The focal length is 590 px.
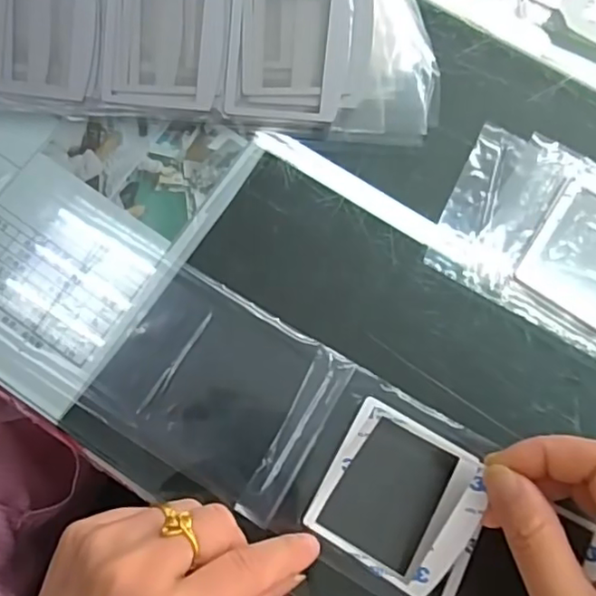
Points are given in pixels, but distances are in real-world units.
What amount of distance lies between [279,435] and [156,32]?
8.45 inches

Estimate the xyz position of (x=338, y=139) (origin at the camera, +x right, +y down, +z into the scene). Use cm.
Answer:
(2.0, -8.4, 31.6)

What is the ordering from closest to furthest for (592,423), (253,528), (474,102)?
1. (253,528)
2. (592,423)
3. (474,102)

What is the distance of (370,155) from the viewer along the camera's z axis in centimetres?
31.9

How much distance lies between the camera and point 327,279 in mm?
300

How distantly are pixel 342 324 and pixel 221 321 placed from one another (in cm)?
6.0

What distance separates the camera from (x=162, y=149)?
0.308 meters

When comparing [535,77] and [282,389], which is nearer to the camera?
[282,389]

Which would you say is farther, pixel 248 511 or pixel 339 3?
pixel 339 3

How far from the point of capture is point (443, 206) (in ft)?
1.044

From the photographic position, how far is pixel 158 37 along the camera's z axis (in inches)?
11.71

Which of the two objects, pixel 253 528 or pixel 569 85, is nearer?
pixel 253 528

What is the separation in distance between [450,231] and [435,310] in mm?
43

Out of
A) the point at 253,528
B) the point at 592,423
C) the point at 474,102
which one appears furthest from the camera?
the point at 474,102

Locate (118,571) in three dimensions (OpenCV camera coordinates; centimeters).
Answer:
(-6.6, 10.0, 20.9)

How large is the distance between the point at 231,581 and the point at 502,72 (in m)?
0.292

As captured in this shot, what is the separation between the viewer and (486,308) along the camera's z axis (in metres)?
0.306

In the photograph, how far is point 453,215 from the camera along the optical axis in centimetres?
31.7

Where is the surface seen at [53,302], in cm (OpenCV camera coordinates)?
(-12.2, 0.2, 27.9)

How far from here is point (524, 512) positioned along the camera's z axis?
0.790 ft

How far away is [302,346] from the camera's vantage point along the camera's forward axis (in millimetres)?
290

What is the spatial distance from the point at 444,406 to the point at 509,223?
101 millimetres

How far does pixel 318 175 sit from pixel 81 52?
0.141 metres
